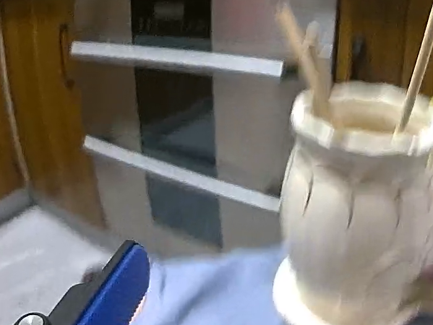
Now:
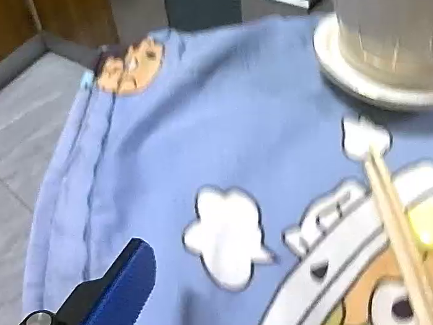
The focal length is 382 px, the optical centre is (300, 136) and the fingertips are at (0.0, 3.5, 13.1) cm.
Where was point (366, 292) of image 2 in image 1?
out of view
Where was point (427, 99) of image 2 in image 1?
out of view
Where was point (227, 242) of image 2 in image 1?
out of view
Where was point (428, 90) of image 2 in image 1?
out of view
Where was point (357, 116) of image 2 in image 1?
out of view
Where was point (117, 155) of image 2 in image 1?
out of view
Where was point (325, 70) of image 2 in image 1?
[281, 317]
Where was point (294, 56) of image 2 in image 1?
[258, 293]
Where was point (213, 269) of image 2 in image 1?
out of view
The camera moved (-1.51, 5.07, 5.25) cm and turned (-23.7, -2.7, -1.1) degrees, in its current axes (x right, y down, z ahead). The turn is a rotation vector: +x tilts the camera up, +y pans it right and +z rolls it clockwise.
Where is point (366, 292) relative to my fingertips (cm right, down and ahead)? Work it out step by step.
Match in image 1: out of view, so can't triangulate
Depth by eye ≈ 14.3 cm
Right of the camera ≈ 2.6 cm
Down from the camera ≈ 6.3 cm
Offset = (right, down, depth) - fingertips = (2.6, 6.3, 14.3) - (0.0, 3.5, 13.1) = (2.6, 2.8, 1.2) cm
Between the fingers? no
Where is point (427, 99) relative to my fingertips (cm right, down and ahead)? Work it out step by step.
Match in image 1: out of view, so can't triangulate
Depth by eye ≈ 19.3 cm
Right of the camera ≈ 6.7 cm
Down from the camera ≈ -1.9 cm
Offset = (right, down, depth) - fingertips = (6.7, -1.9, 19.3) - (0.0, 3.5, 13.1) = (6.7, -5.4, 6.2) cm
Between the fingers? no
